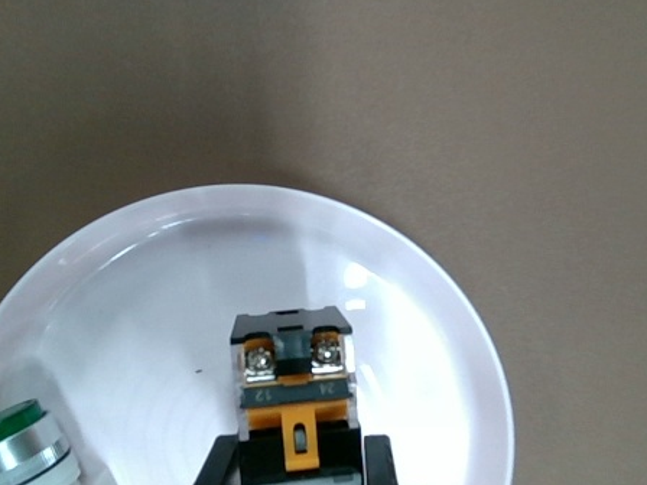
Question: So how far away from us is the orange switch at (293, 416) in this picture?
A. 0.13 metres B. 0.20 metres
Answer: A

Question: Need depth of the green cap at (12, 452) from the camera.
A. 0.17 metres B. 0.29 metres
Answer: A

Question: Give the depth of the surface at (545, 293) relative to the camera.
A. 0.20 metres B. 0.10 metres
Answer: A

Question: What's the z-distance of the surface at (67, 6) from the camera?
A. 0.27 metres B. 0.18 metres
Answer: B

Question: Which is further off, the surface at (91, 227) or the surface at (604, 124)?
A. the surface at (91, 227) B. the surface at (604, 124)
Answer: B

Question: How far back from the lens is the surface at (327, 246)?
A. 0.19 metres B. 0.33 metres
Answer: A

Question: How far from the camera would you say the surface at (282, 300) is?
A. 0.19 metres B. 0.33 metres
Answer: A

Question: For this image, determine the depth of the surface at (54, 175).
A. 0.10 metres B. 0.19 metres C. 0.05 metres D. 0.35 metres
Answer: B

